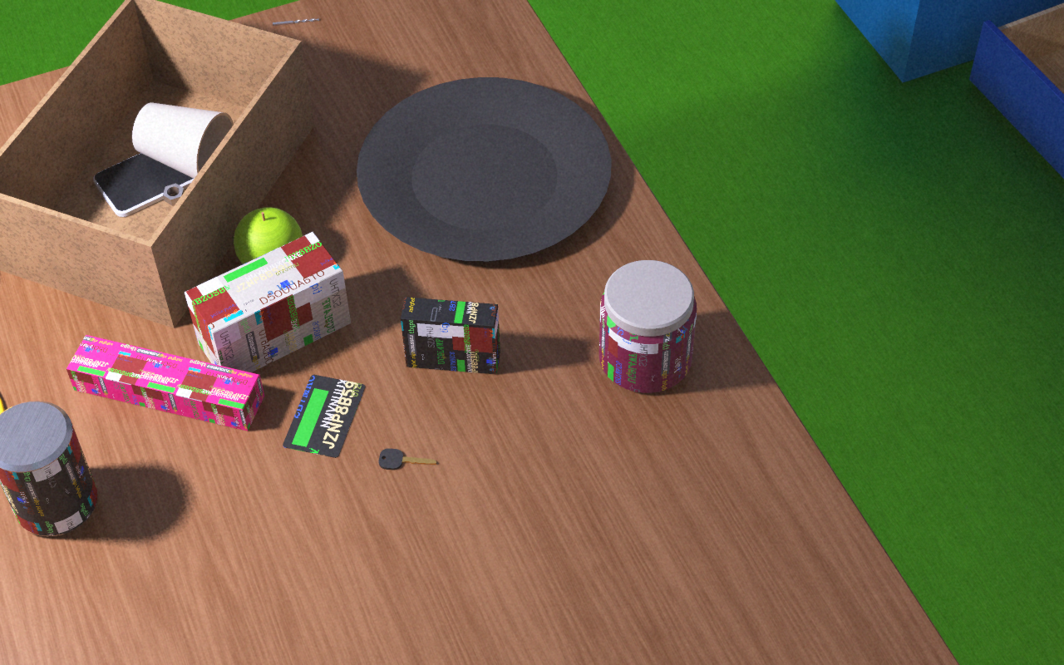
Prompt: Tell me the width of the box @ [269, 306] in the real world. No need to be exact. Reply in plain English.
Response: To grasp the box @ [269, 306], the gripper must open about 0.1 meters.

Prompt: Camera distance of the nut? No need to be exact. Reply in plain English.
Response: The depth of the nut is 1.8 meters.

